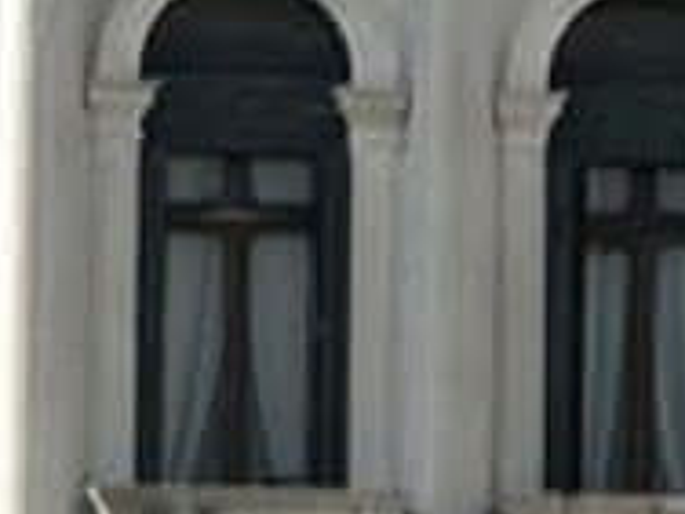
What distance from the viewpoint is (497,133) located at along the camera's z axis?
53312 millimetres

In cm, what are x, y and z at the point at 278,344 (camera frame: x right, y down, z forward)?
(-22, 31, 5335)

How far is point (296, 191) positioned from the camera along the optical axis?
175 feet

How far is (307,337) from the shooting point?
53.3 metres

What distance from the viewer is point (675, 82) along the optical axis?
53586 millimetres

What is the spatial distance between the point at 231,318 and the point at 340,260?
0.45 meters

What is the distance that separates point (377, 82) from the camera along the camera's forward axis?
175 ft

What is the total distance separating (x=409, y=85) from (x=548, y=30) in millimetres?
550

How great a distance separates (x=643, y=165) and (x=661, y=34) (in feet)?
1.54

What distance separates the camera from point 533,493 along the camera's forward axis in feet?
175

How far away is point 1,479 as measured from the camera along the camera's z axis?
52.9 metres

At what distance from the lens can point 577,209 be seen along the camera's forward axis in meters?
53.6

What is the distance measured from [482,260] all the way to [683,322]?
2.72 ft

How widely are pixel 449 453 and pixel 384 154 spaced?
107 centimetres

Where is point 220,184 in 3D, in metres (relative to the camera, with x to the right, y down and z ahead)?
(-0.43, -0.25, 53.40)

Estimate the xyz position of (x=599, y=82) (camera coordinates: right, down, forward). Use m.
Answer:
(0.90, -0.61, 53.61)

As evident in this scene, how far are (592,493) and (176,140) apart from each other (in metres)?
1.90

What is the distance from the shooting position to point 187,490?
5287cm
